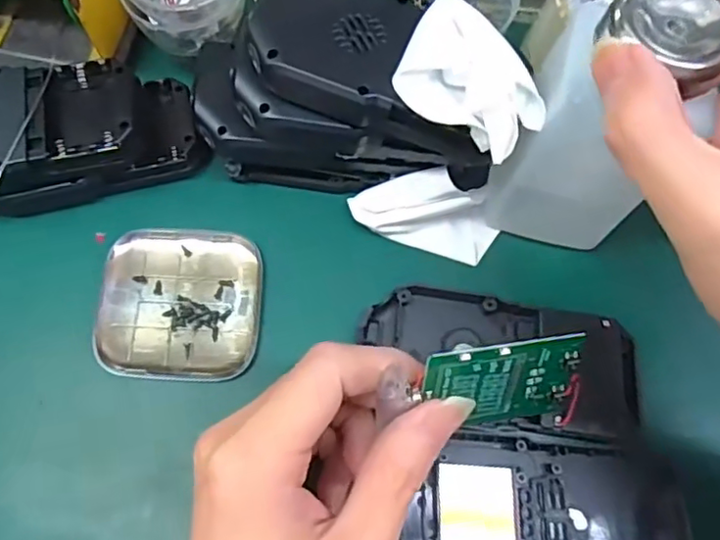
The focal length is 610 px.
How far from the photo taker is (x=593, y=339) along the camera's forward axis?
27.7cm

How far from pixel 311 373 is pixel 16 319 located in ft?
0.486

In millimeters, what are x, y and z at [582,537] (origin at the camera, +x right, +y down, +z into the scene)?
(86, 105, 262)

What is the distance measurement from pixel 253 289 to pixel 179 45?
134mm

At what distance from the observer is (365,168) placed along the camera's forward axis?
11.19 inches

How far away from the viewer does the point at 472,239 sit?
29.9 cm

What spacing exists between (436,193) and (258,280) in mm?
91

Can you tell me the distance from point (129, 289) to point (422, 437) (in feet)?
0.496

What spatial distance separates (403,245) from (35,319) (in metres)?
0.174

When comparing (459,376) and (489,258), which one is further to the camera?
(489,258)

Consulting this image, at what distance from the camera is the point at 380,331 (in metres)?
0.282

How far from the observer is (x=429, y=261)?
0.297 metres

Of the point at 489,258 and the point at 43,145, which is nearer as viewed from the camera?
the point at 43,145

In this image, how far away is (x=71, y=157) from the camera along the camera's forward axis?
255mm

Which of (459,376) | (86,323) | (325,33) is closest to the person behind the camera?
(459,376)

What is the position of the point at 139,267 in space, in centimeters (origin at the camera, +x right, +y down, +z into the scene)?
(-10.5, -0.2, 27.9)

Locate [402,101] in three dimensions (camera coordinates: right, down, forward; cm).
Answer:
(1.5, -6.5, 23.3)

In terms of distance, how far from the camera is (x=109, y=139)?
0.261 metres

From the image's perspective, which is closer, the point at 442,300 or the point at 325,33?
the point at 325,33

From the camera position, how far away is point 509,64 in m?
0.240

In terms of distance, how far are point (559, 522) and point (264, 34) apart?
22.9 centimetres

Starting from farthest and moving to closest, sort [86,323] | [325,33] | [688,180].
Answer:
[86,323] → [325,33] → [688,180]

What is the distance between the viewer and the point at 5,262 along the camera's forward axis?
0.837 ft
